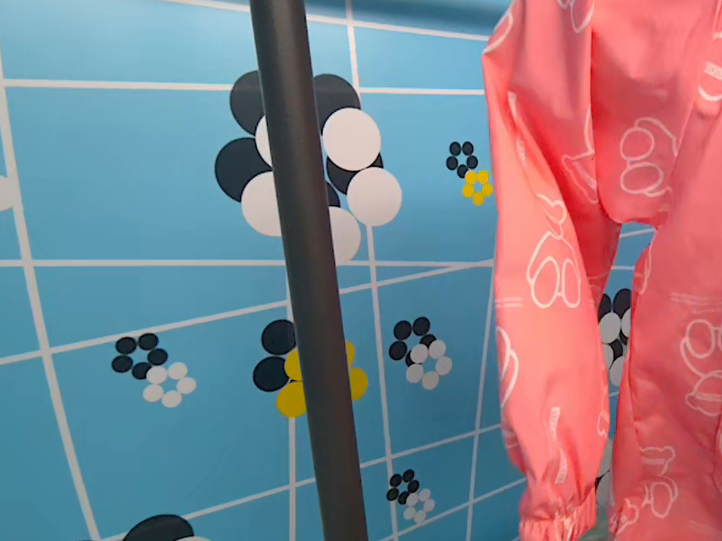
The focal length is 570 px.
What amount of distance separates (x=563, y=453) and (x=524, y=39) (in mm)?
194

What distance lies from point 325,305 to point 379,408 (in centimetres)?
36.8

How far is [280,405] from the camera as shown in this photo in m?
0.61

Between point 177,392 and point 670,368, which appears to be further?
point 177,392

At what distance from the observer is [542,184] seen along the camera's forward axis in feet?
0.91

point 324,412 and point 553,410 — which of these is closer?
point 553,410

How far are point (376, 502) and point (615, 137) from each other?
20.34 inches

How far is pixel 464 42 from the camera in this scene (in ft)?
1.98

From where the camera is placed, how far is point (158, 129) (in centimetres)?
53.9

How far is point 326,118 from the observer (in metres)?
0.58

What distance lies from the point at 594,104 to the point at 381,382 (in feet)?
1.42

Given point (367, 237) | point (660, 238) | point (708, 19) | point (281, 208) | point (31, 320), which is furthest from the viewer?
point (367, 237)

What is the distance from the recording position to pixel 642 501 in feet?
0.95

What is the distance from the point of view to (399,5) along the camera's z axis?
578 millimetres

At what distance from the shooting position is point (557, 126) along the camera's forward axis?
264 millimetres

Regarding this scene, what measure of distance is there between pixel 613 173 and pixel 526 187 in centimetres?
4.5

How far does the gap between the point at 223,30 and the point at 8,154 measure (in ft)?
0.58

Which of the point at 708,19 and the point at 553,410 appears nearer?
the point at 708,19

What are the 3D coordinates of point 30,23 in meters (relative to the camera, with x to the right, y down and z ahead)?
(-0.221, -0.166, 0.506)

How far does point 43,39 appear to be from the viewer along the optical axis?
509 millimetres

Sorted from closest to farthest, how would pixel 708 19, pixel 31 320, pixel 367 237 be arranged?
pixel 708 19
pixel 31 320
pixel 367 237

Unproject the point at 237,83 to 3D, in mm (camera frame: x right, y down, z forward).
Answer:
(-96, -152, 550)

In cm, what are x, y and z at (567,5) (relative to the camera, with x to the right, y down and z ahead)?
(9.6, -11.9, 25.5)
